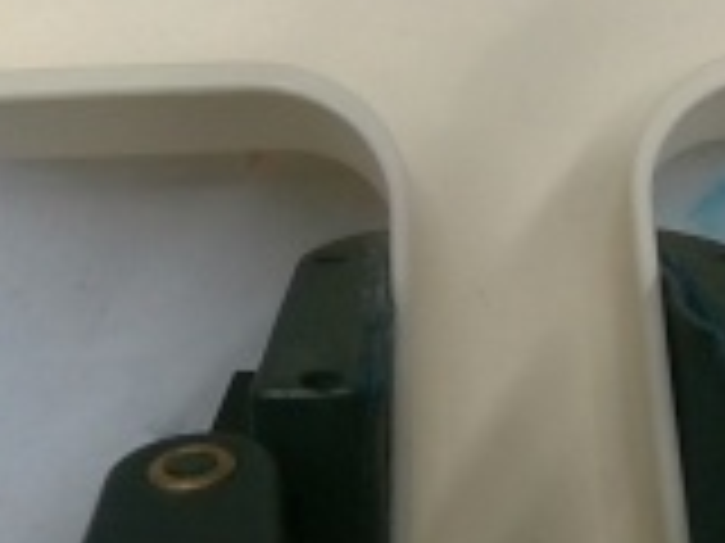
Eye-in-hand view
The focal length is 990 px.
Q1. If I'm looking through this camera, how far away is the surface at [500, 472]? Tell me briefly.
A1. Maybe 9.9 cm.

Q2. Depth reading at the surface at [210, 509]? Tell me briefly.
A2. Around 7.0 cm.

Q3. How far off is the surface at [546, 454] from the surface at [165, 377]? Answer in a sentence.
A3. I get 5.2 cm.

